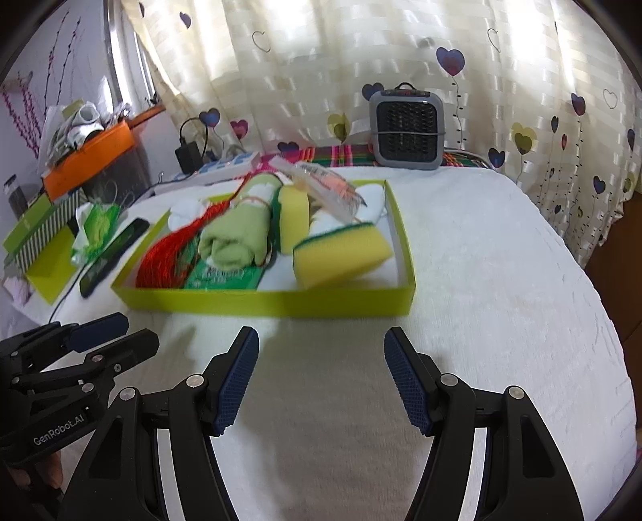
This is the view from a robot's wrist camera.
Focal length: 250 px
1. Of the curtain @ (321,59) and the white cover @ (502,281), which one is farther from the camera? Reply in plain English.
Of the two, the white cover @ (502,281) and the curtain @ (321,59), the farther is the curtain.
2. So how far away from us is pixel (352,265) in this picture (cm)? Reply in plain English.
The z-distance from the camera to pixel (352,265) is 14 cm.
3. Which object, pixel (488,114) or pixel (183,325), has more distance to the camera? Reply in plain English.
Checking pixel (488,114) against pixel (183,325), the farther from the camera turns out to be pixel (488,114).
